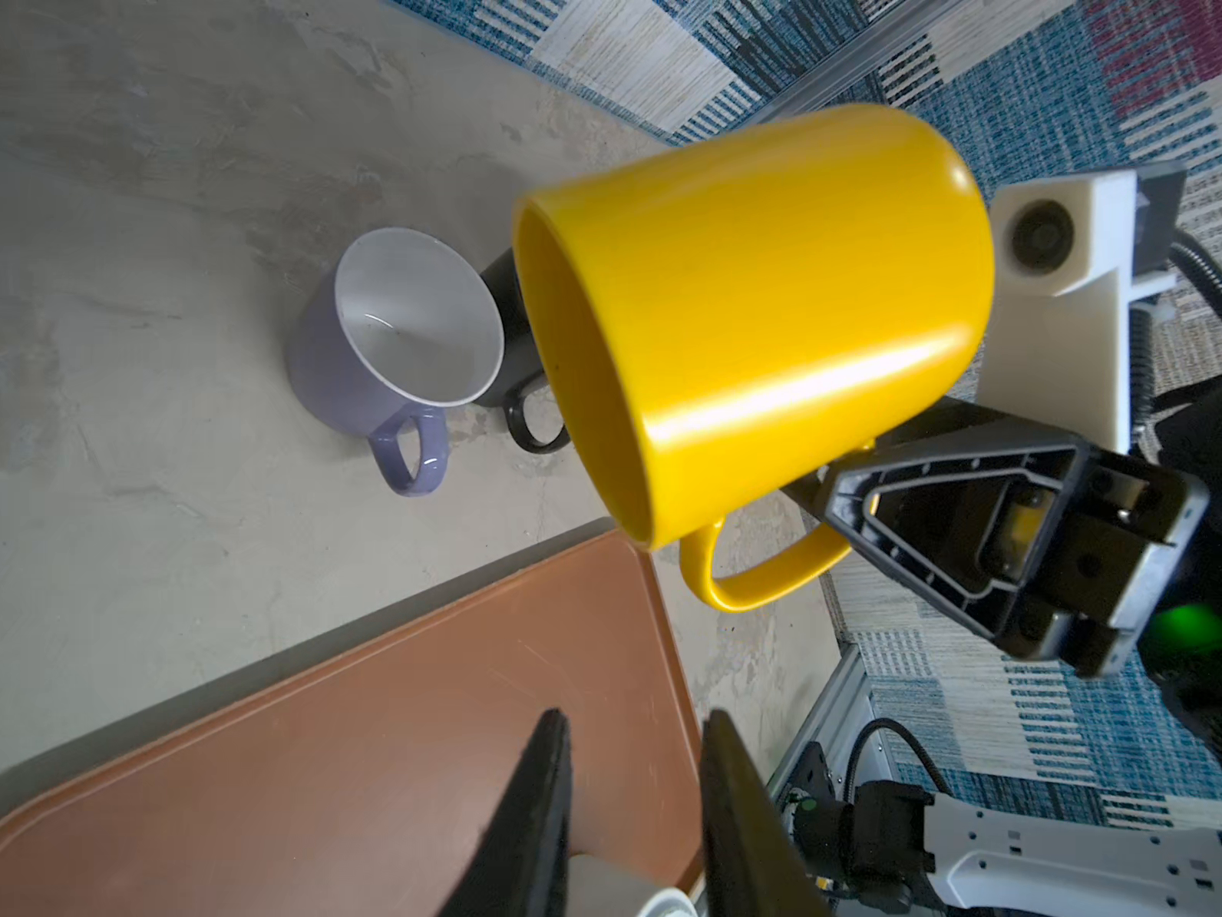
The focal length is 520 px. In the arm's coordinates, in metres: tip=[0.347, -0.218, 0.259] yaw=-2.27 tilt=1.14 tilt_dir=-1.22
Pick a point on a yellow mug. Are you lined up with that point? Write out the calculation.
Yellow mug: at (757, 279)
Going straight down, the gripper lands at: (264, 724)
Error right in the picture ≈ -0.011 m (measured parallel to the ground, though from here the point appears right of the landing spot)
Error up in the picture ≈ 0.073 m
Picture right, in the arm's axes = (cos(yaw), sin(yaw)) = (cos(-2.27), sin(-2.27)) = (-0.644, -0.765)
Picture up, in the arm's axes = (-sin(yaw), cos(yaw)) = (0.765, -0.644)
Move = error right · picture right + error up · picture up = -0.011 · (-0.644, -0.765) + 0.073 · (0.765, -0.644) = (0.063, -0.039) m
New position = tip + move = (0.347, -0.218) + (0.063, -0.039) = (0.410, -0.257) m
Distance to move = √(0.063² + (-0.039)²) = 0.074 m
Lined up (within 0.02 m)? 0.074 ≥ 0.02, so no
